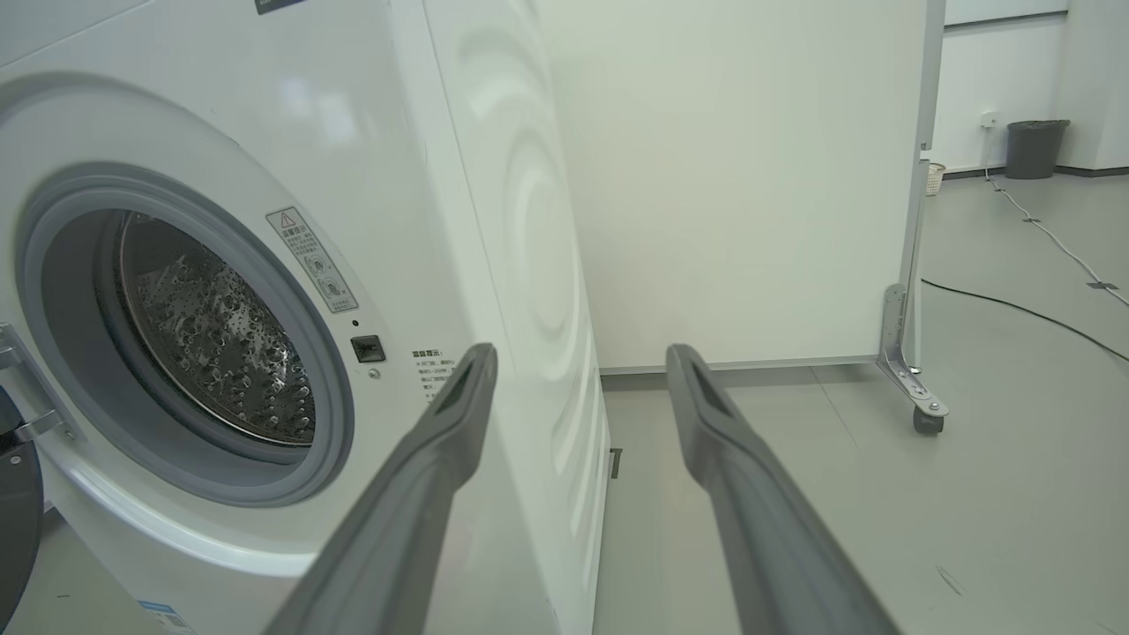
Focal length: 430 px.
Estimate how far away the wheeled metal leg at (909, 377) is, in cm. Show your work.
Physical size: about 25.8 cm
Edges: (884, 305), (929, 433)
Size in the image = sqrt((929 - 884)^2 + (433 - 305)^2) = 136 px
Depth = focal length * physical size / size in the image = 430 * 25.8 / 136 = 81.6 cm
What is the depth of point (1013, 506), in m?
0.616
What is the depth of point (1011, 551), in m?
0.558
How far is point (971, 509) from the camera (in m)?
0.630
